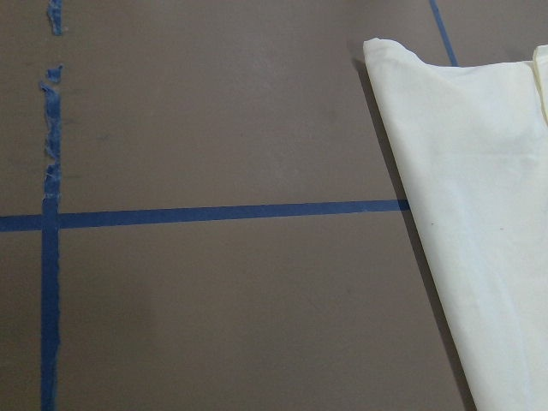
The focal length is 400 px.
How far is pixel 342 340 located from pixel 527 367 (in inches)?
6.66

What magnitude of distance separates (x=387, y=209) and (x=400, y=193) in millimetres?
24

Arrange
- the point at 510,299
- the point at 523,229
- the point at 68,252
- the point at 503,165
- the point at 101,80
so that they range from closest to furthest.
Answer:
the point at 68,252 < the point at 101,80 < the point at 510,299 < the point at 523,229 < the point at 503,165

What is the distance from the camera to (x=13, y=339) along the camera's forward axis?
221 mm

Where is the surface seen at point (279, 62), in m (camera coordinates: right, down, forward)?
(0.005, -0.130, 0.356)

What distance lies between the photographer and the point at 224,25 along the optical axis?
349mm

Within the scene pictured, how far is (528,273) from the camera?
14.47 inches

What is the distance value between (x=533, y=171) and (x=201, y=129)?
354 mm

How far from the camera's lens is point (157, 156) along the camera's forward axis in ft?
0.942

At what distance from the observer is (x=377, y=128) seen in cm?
37.1

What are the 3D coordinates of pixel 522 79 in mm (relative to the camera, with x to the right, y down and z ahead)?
(301, -156, 480)

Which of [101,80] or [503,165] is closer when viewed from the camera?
[101,80]

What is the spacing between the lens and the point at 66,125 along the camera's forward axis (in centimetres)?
27.2

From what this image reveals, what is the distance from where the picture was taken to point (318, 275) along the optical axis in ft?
0.983

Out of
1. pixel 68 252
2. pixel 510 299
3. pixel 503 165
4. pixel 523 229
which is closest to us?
pixel 68 252

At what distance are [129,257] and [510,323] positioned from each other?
313mm

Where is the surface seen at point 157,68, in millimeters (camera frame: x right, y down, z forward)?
(-92, -110, 312)

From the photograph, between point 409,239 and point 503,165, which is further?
point 503,165

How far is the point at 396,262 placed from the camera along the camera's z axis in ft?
1.073

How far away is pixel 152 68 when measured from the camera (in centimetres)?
31.1

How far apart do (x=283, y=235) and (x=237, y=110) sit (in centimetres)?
10.9

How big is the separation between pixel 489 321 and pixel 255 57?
0.979 ft

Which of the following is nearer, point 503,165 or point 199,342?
point 199,342
